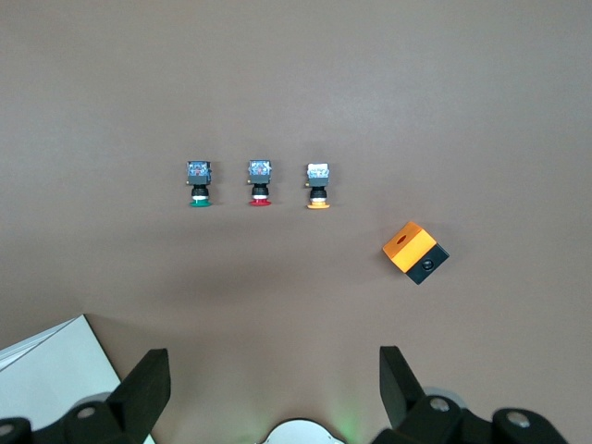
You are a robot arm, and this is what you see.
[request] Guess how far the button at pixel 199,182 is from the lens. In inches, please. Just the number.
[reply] 24.1
